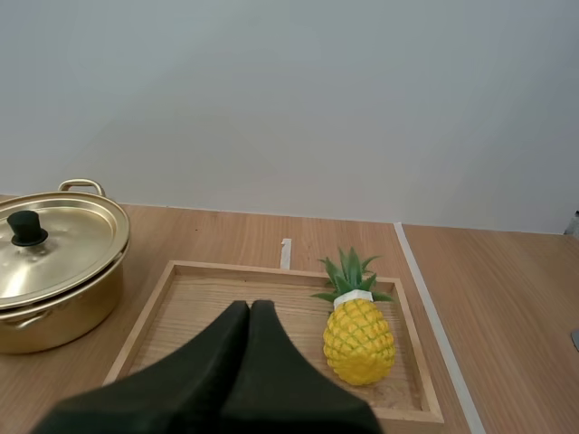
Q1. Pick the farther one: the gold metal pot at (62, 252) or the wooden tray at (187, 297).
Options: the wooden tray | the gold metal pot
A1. the wooden tray

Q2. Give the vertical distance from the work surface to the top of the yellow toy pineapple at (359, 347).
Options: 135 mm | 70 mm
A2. 70 mm

